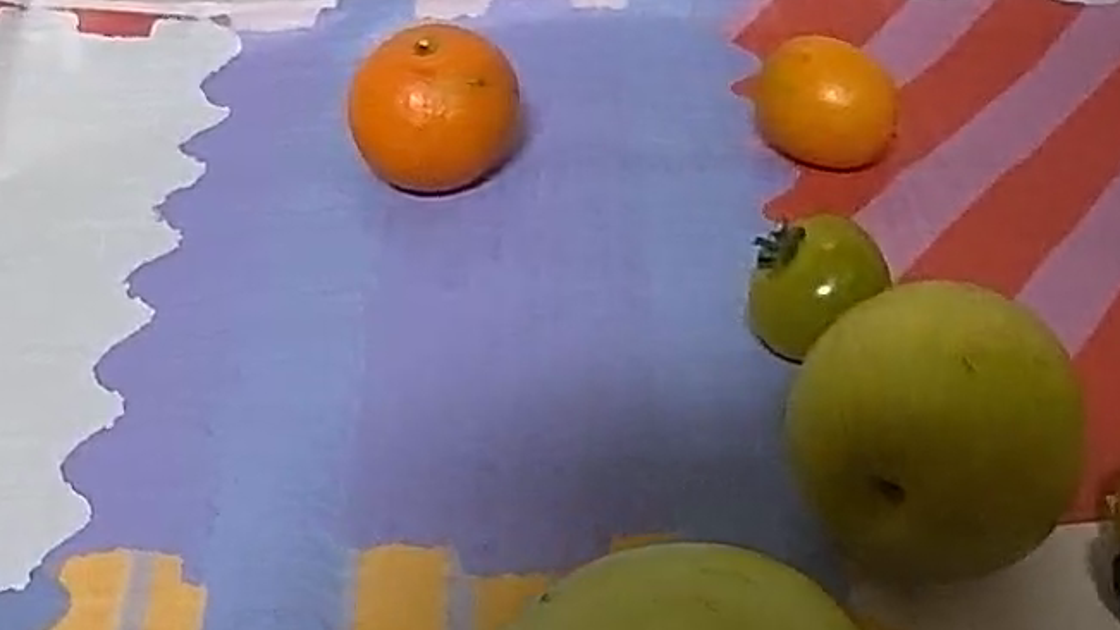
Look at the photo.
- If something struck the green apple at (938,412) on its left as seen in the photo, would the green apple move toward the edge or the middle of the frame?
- the edge
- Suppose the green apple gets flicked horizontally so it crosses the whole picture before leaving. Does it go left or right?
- left
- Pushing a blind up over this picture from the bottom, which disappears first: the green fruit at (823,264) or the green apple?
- the green apple
